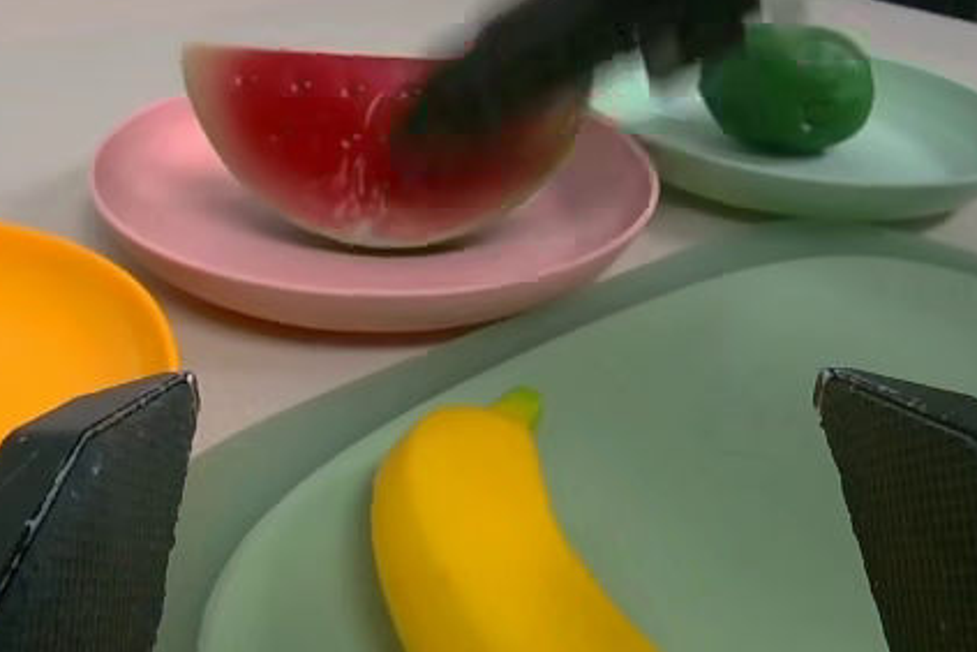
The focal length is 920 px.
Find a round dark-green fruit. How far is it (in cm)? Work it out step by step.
Location: (793, 84)
Opposite edges: (698, 90), (874, 90)
Size in the image = 874 − 698 = 176 px
True size ≈ 7.1 cm
Depth = focal length × true size ÷ size in the image = 920 × 7.1 ÷ 176 = 37.1 cm
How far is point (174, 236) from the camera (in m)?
0.306
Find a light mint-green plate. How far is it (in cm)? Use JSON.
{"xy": [950, 158], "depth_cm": 39.7}
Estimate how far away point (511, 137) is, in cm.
27.0
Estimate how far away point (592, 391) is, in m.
0.249
